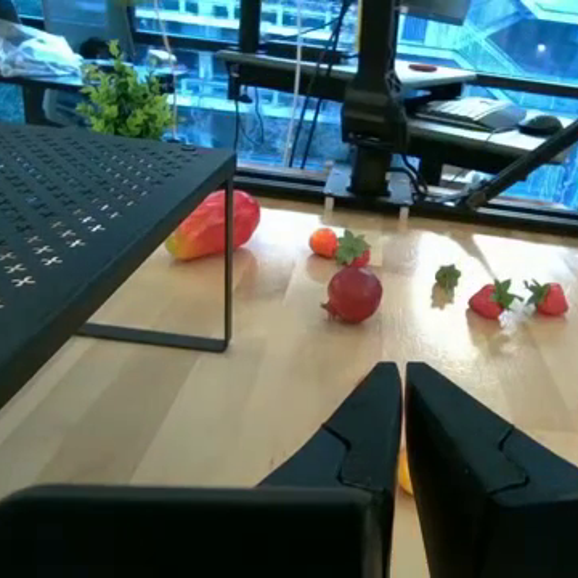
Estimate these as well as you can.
how far in front of the tool tip is the red fruit at 354,288, along the approach
In centimetres, please.
32.8 cm.
distance left right from fingers to the red fruit at 354,288? In centimetres, please.
Left 0.8 cm.
